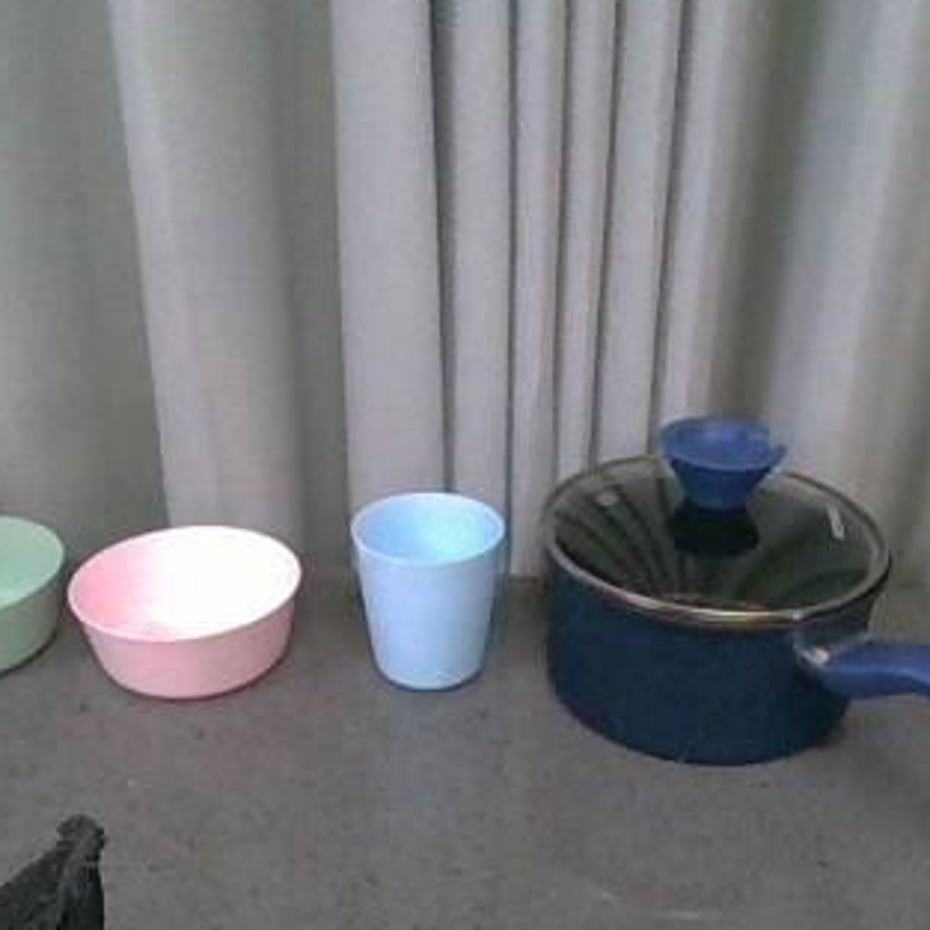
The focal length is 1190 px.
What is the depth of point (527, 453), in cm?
64.6
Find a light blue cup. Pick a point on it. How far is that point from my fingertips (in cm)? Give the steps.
Where the fingertips would meet: pixel (577, 877), depth ≈ 10.0 cm
Light blue cup: pixel (429, 625), depth ≈ 57.4 cm
Ahead = object depth − fingertip depth = 57.4 − 10.0 = 47.4 cm
Right of the fingertips ≈ -3.5 cm
Down from the fingertips ≈ -1.6 cm
Distance = √(ahead² + right² + down²) = √(47.4² + (-3.5)² + (-1.6)²) = 47.6 cm
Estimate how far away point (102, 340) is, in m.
0.68
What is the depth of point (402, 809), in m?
0.52
